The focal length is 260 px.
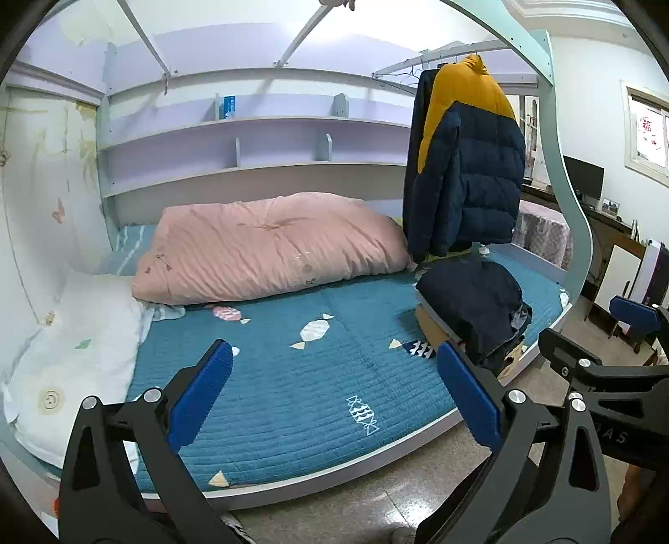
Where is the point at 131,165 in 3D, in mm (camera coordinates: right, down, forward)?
(-1028, -528, 900)

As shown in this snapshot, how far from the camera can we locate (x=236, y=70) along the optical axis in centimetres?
94.1

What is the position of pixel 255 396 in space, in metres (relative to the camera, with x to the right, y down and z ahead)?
(-0.174, 0.273, 0.488)

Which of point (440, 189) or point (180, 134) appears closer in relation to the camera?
point (440, 189)

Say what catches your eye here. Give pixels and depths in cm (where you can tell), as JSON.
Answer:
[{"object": "teal mattress", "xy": [292, 377], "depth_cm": 54.8}, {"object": "white pillow", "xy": [75, 351]}, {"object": "pink duvet", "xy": [267, 246], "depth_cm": 79.8}]

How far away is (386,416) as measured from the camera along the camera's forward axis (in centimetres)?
45.2

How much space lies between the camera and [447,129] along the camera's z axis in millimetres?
631

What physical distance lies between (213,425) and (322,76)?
1.578 metres

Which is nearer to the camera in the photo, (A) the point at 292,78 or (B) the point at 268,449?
(B) the point at 268,449

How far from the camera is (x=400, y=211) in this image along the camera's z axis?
161.1 cm

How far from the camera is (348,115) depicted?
1.156 meters

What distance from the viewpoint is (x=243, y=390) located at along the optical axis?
1.641 ft

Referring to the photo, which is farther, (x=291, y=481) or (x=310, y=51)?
(x=310, y=51)

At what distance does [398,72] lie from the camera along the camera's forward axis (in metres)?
1.159

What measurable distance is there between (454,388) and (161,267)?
0.825 m

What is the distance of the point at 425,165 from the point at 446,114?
18.4 centimetres

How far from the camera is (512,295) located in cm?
57.0

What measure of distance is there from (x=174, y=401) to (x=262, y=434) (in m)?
0.436
